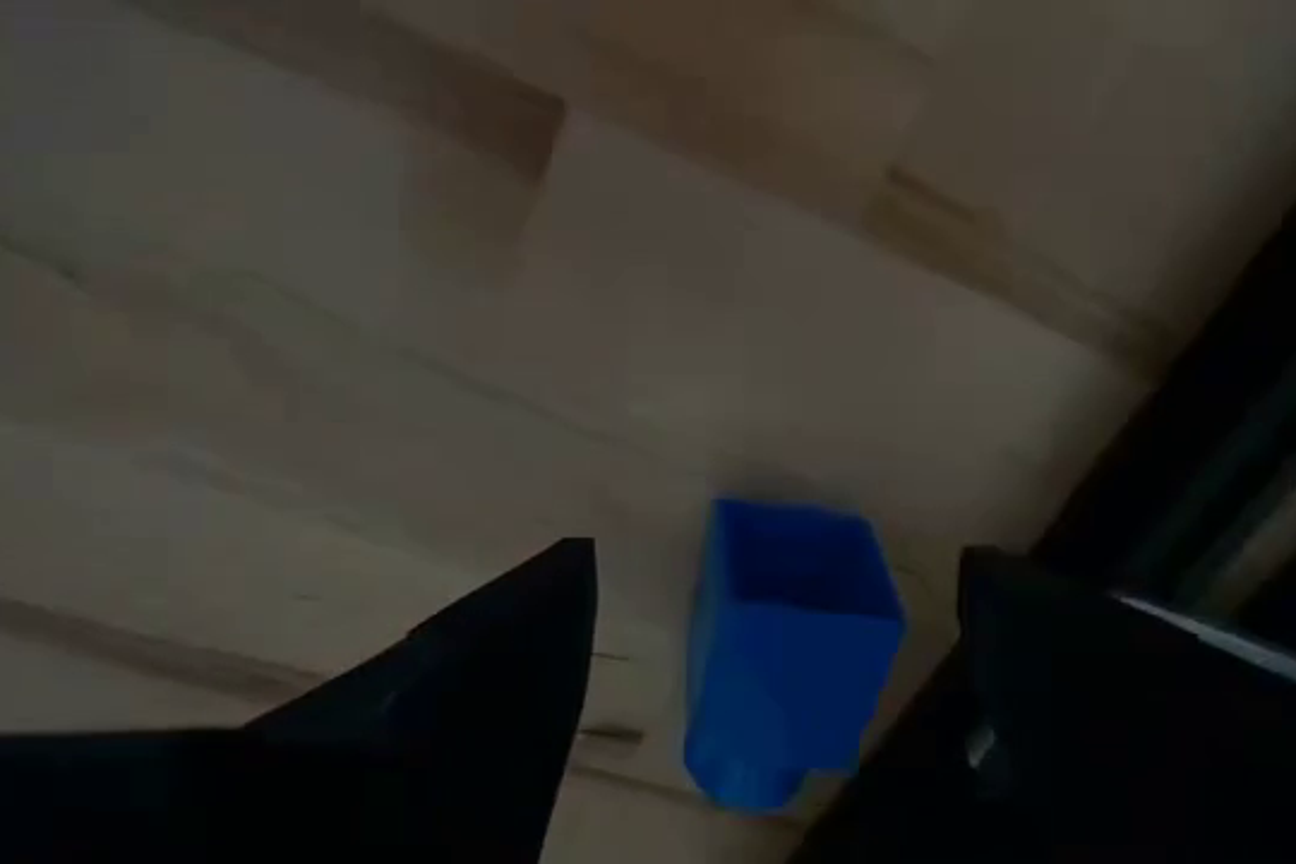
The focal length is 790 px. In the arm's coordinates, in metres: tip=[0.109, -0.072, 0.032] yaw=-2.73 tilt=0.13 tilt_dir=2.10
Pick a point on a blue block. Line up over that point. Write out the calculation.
Blue block: at (783, 634)
Spot straight below the gripper: (766, 420)
Offset right in the picture ≈ 0.002 m
Offset up in the picture ≈ -0.026 m
Picture right, in the arm's axes = (cos(yaw), sin(yaw)) = (cos(-2.73), sin(-2.73)) = (-0.916, -0.400)
Picture up, in the arm's axes = (-sin(yaw), cos(yaw)) = (0.400, -0.916)
Move = offset right · picture right + offset up · picture up = 0.002 · (-0.916, -0.400) + (-0.026) · (0.400, -0.916) = (-0.012, 0.023) m
Target = tip + move = (0.109, -0.072) + (-0.012, 0.023) = (0.097, -0.049) m
Distance to move = √((-0.012)² + 0.023²) = 0.026 m
Lined up already (within 0.02 m)? 0.026 ≥ 0.02, so no
